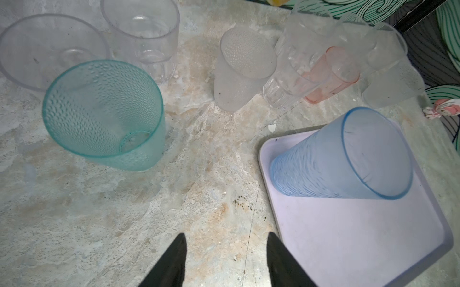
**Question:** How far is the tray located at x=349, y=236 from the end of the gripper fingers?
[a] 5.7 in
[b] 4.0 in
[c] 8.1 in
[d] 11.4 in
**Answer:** [d] 11.4 in

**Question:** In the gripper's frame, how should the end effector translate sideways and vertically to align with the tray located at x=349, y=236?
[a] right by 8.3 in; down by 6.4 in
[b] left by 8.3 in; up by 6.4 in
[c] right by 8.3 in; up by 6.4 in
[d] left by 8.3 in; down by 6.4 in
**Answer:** [a] right by 8.3 in; down by 6.4 in

